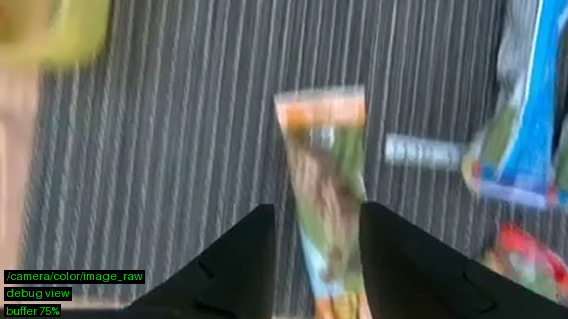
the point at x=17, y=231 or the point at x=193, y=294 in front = point at x=193, y=294
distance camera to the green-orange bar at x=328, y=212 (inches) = 8.1
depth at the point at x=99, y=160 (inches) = 8.2
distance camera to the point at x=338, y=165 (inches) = 8.1
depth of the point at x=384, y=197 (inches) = 8.8
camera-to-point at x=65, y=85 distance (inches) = 8.1
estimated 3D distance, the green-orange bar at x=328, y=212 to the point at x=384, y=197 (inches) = 1.3
